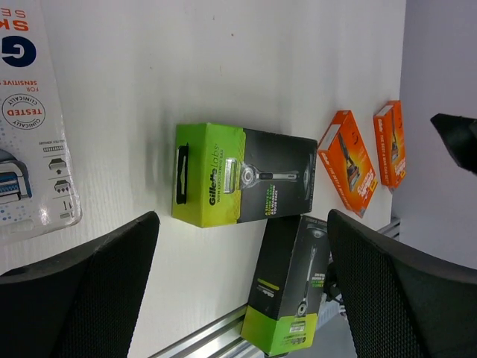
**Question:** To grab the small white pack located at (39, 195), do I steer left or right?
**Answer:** left

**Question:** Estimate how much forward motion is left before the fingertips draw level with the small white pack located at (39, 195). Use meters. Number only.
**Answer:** 0.041

